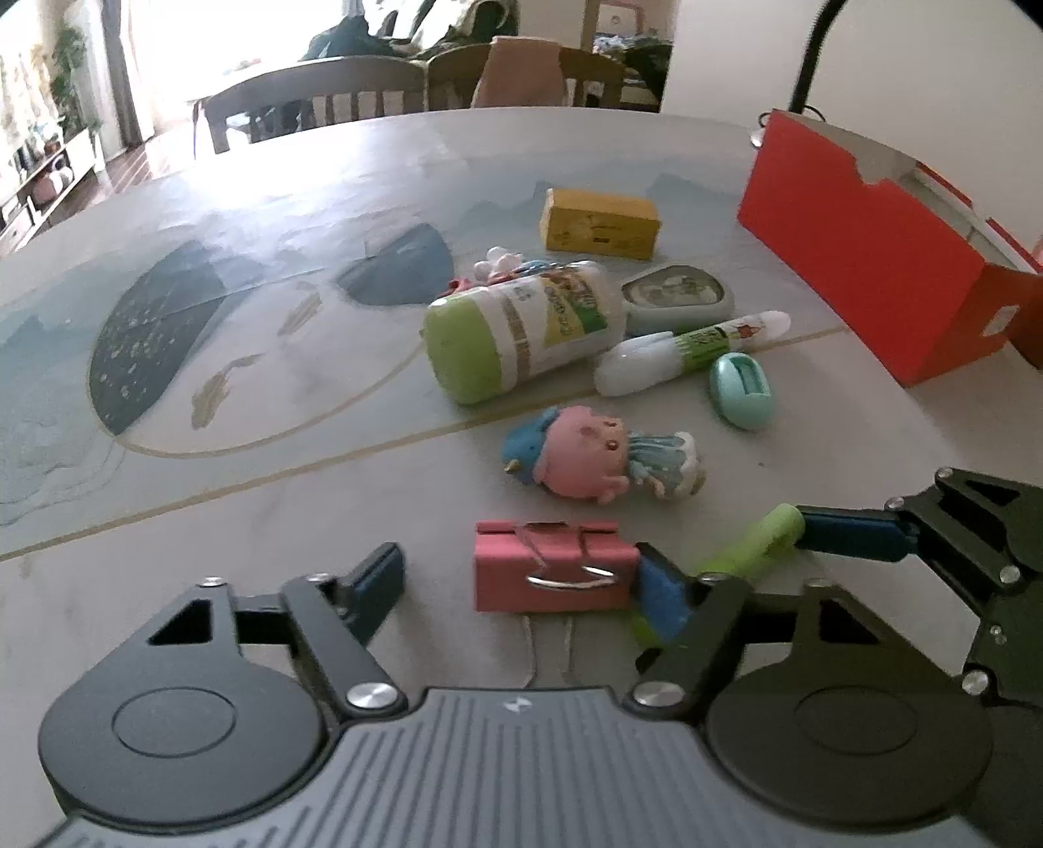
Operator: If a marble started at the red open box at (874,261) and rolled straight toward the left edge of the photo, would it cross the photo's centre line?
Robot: Yes.
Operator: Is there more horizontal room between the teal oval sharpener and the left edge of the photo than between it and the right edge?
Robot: Yes.
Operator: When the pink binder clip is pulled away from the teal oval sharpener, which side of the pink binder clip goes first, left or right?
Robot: Left.
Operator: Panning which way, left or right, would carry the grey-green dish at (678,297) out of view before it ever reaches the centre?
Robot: Left.
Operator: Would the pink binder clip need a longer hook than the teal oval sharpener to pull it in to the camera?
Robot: No.
